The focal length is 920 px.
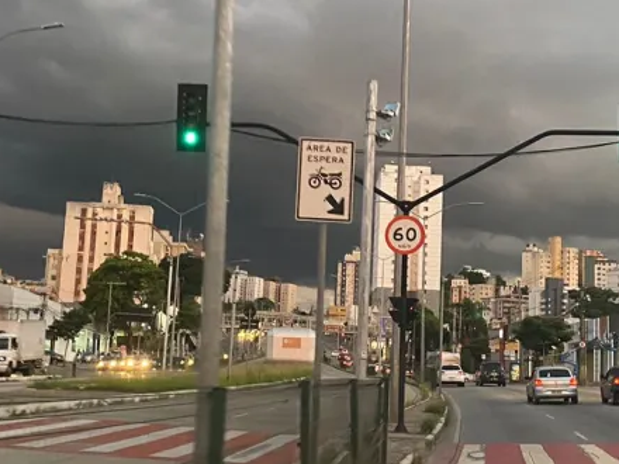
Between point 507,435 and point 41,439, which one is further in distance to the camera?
point 507,435

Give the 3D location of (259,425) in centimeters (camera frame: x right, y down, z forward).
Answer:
(-39, 153, 732)

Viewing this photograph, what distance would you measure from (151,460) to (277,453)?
2010mm

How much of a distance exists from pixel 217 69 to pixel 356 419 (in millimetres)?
5706

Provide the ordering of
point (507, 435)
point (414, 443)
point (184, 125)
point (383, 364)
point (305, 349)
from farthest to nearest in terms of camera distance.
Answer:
point (305, 349) > point (383, 364) > point (507, 435) > point (414, 443) > point (184, 125)

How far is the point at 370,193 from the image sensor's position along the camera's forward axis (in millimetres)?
21182

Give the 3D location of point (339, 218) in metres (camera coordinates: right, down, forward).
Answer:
(0.37, -0.16, 11.33)

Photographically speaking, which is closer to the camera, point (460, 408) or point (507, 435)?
point (507, 435)

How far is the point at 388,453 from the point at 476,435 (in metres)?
6.48

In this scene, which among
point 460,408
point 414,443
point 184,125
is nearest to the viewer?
point 184,125

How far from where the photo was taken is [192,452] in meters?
6.20

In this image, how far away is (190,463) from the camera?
242 inches

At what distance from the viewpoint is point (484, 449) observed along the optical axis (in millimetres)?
18720

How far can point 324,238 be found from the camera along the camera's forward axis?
21.6 m

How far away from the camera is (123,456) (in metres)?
5.39

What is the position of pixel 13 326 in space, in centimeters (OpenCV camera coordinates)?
(-1804, 579, 5669)

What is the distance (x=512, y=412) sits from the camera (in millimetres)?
31501

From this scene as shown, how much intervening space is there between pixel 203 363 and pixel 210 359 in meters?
0.07

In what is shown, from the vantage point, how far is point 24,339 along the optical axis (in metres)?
56.8

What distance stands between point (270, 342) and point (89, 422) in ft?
197

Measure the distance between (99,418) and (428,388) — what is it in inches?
1756

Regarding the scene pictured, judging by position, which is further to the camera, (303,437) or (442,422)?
(442,422)

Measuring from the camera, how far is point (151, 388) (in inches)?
1364
